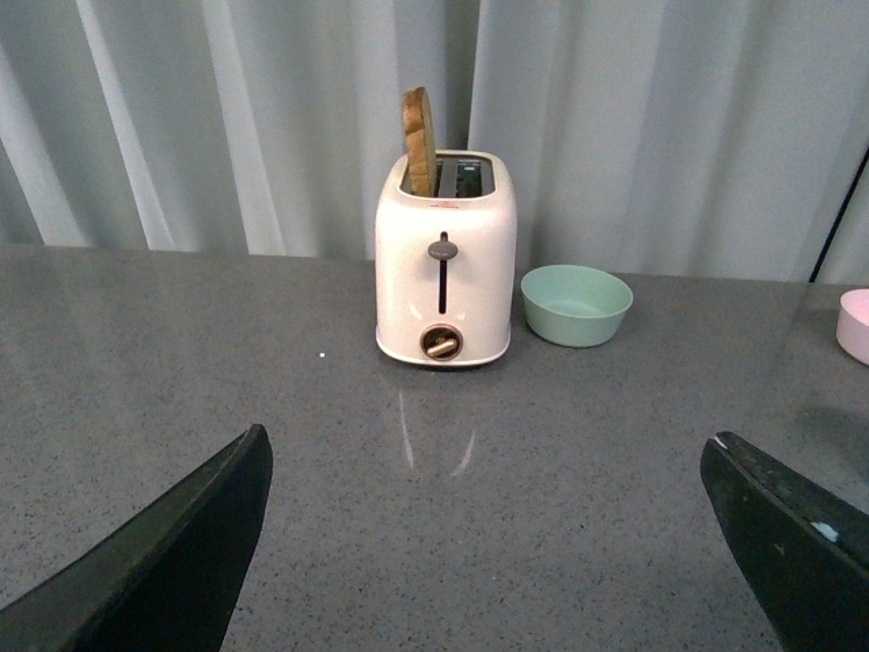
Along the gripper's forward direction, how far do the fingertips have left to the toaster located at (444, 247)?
~33.5 centimetres

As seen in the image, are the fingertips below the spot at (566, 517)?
no

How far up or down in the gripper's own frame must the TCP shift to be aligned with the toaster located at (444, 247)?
down by 8.9 centimetres

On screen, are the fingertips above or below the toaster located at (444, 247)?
below

